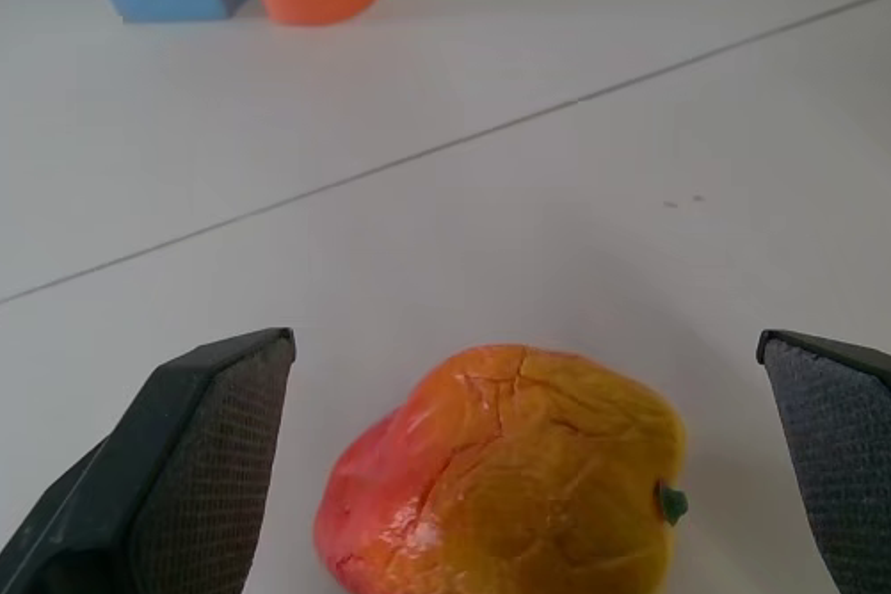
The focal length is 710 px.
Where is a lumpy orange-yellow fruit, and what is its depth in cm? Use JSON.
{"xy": [502, 514], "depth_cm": 10.5}
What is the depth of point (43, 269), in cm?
21.4
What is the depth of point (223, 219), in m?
0.217
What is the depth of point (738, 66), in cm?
22.8
